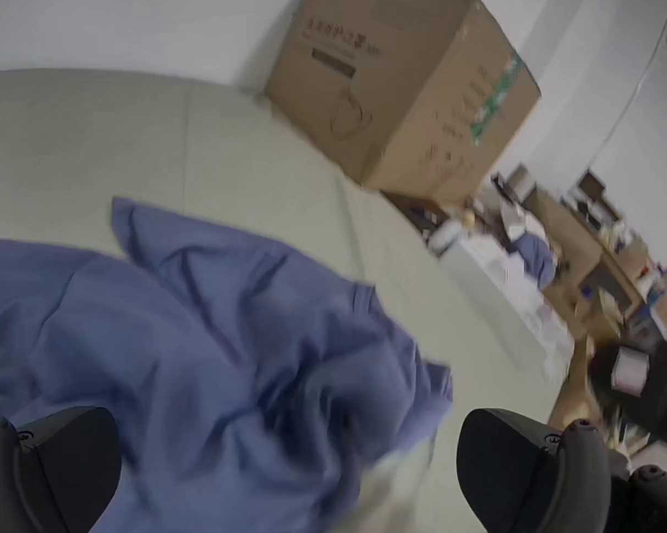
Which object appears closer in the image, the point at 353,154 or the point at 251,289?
the point at 251,289

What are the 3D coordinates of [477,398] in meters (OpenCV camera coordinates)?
(0.202, 0.180, 0.380)

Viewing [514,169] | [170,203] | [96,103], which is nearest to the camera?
[170,203]

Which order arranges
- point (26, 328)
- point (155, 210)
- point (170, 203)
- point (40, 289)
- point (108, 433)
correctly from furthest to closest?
point (170, 203) > point (155, 210) > point (40, 289) > point (26, 328) > point (108, 433)

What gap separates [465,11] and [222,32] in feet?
2.295

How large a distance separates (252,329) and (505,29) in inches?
81.27

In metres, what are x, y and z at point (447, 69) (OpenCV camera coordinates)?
(0.240, -0.390, 0.522)

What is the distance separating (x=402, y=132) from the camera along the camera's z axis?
2.000 ft

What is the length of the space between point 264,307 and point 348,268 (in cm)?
18.7

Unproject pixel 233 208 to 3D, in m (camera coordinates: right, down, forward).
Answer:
(-0.137, -0.081, 0.410)

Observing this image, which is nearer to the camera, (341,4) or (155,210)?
(155,210)

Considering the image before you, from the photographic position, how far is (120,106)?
0.473 metres

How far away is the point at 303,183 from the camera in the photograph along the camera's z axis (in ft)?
1.845

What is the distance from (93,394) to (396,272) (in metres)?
0.435

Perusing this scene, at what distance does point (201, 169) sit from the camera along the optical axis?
44.1 cm

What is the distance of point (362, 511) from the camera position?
8.32 inches

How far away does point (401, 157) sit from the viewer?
0.669 m

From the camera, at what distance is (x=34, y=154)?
28.0 cm

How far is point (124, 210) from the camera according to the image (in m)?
0.289

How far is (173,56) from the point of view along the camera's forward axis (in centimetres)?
70.5

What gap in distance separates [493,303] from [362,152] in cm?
42.2

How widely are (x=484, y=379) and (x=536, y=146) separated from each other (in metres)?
2.653

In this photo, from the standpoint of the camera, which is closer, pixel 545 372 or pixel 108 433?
pixel 108 433
